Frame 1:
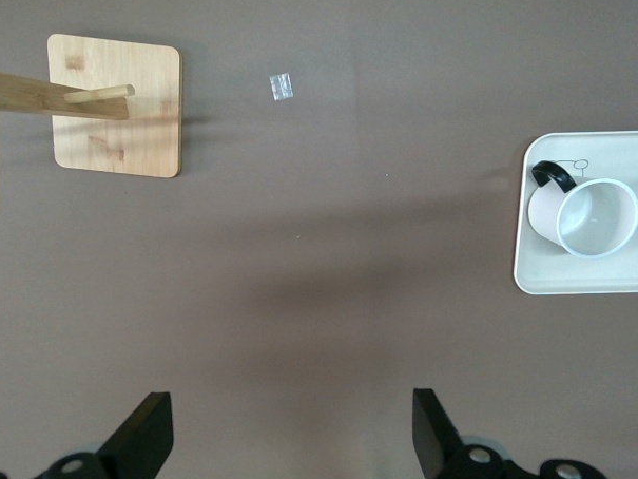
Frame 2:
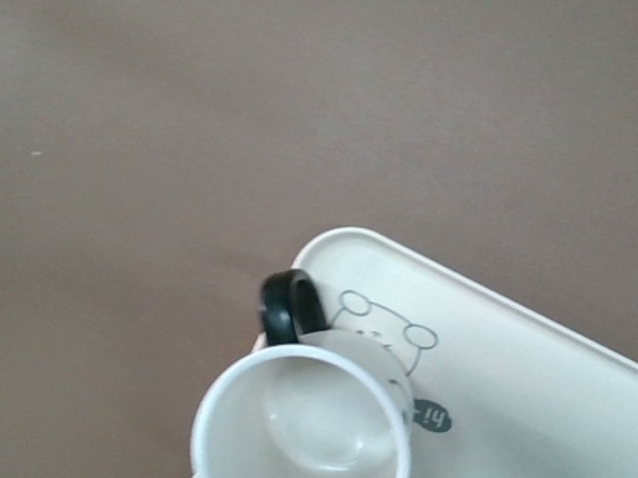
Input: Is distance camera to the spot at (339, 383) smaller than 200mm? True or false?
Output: false
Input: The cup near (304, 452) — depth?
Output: roughly 339mm
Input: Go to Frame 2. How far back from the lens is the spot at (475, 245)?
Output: roughly 323mm
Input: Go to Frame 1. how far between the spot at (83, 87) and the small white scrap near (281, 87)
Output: roughly 246mm
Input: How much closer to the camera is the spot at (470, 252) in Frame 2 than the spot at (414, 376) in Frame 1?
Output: 284mm
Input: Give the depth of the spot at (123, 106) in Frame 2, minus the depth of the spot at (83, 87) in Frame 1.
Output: -140mm
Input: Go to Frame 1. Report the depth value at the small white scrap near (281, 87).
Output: roughly 515mm
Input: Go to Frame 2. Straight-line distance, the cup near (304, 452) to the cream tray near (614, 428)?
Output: roughly 173mm
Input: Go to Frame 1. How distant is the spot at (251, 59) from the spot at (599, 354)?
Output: roughly 642mm
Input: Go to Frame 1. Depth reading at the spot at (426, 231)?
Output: roughly 556mm
